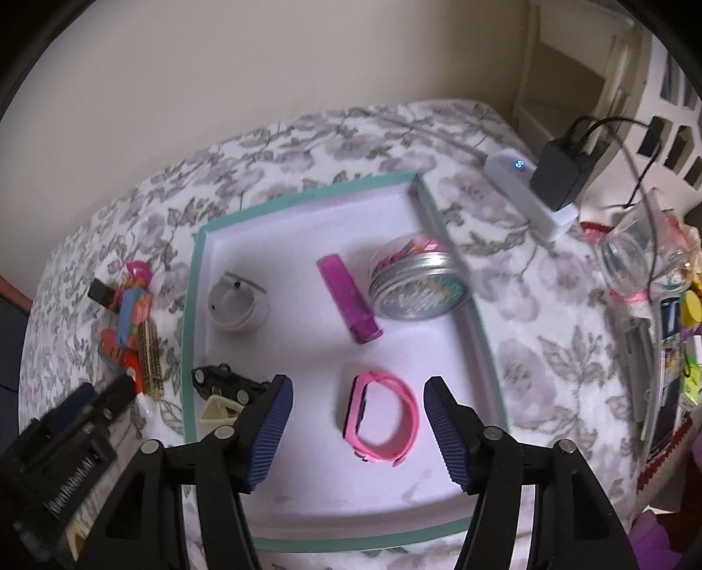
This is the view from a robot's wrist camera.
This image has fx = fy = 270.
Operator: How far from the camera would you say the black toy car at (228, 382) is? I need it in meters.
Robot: approximately 0.175 m
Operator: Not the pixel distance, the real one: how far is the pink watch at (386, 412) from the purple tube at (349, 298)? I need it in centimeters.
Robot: approximately 8.9 cm
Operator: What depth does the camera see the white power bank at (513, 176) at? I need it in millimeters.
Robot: approximately 220 mm
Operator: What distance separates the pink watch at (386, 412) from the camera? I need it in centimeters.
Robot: approximately 18.0 cm
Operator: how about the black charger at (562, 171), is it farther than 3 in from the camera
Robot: yes
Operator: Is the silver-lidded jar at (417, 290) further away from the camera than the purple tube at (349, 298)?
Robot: no
